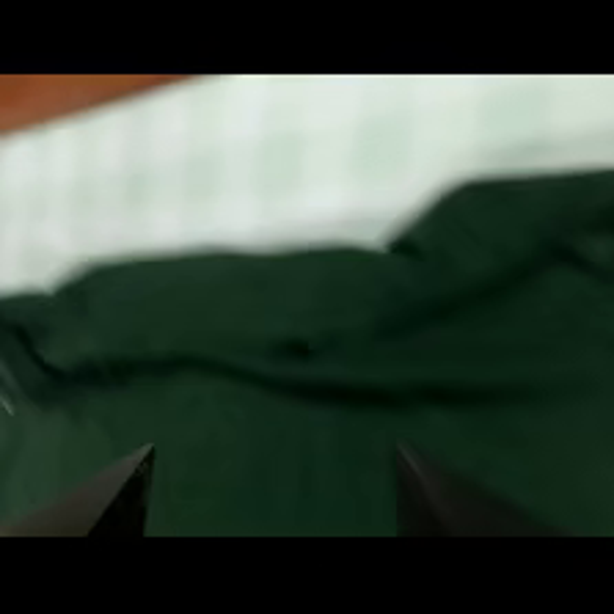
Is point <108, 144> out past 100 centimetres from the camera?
no

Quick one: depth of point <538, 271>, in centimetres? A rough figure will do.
33 centimetres

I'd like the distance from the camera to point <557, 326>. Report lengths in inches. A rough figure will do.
13 inches

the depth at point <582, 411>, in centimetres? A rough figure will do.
32 centimetres

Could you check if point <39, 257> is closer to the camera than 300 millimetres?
no

